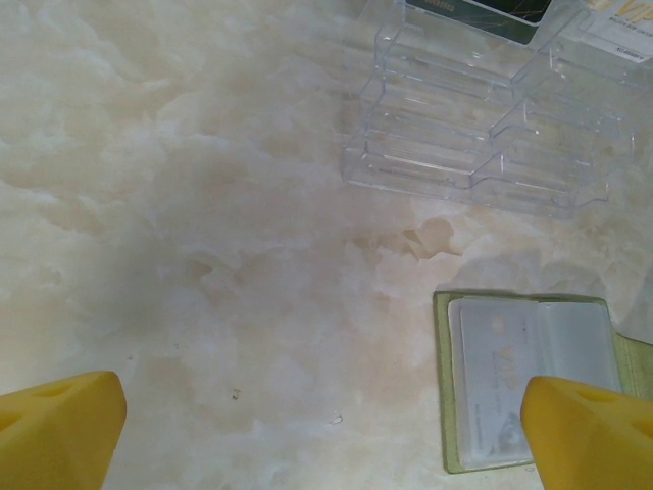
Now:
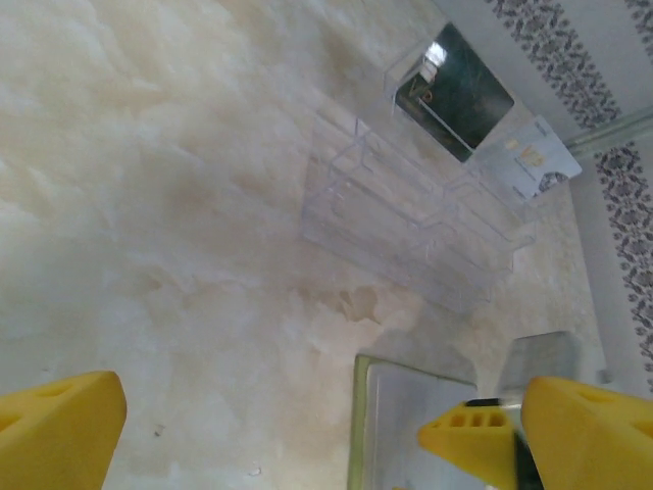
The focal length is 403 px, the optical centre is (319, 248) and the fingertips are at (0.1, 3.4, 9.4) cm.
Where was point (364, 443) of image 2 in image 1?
[453, 381]
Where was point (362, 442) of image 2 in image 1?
[452, 380]
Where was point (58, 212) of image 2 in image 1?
[107, 227]
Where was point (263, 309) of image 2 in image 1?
[318, 269]
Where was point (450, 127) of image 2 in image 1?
[494, 6]
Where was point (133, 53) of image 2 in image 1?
[137, 57]
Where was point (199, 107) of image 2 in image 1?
[212, 86]
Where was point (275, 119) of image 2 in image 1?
[296, 69]
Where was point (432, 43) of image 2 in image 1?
out of view
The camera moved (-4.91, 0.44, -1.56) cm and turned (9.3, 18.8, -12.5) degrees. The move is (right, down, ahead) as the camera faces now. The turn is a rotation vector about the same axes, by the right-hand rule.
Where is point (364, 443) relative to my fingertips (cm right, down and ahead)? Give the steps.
In image 1: (453, 381)
Lens distortion: small
With the camera's turn undone = (453, 381) rotated by (-9.3, -18.8, 12.5) degrees = (282, 464)
Shift in x = 282 - 364 = -82 px
Pixels from centre = 282 - 319 = -37 px
Depth = (focal length · move right - pixels from centre · move ahead) / shift = (403 · (-4.91) - (-37) · (-1.56)) / (-82) = (-1978.73 - 57.72) / (-82) = -2036.45 / (-82) = 24.8 cm
Right of the camera ≈ 2.8 cm
Down from the camera ≈ 12.2 cm
Offset = (right, down, depth) - fingertips = (2.8, 12.2, 24.8) - (0.1, 3.4, 9.4) = (2.7, 8.8, 15.4) cm
Between the fingers? no
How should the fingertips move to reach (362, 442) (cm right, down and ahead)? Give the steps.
In image 1: (452, 380)
Lens distortion: small
With the camera's turn undone = (452, 380) rotated by (-9.3, -18.8, 12.5) degrees = (281, 462)
Shift in x = 281 - 362 = -81 px
Pixels from centre = 281 - 319 = -38 px
Depth = (focal length · move right - pixels from centre · move ahead) / shift = (403 · (-4.91) - (-38) · (-1.56)) / (-81) = (-1978.73 - 59.28) / (-81) = -2038.01 / (-81) = 25.2 cm
Right of the camera = (x - centre x) · depth / focal length = (362 - 319) · 25.2 / 403 = 2.7 cm
Down from the camera = (y - centre y) · depth / focal length = (442 - 248) · 25.2 / 403 = 12.1 cm
Offset = (right, down, depth) - fingertips = (2.7, 12.1, 25.2) - (0.1, 3.4, 9.4) = (2.6, 8.7, 15.8) cm
Between the fingers? no
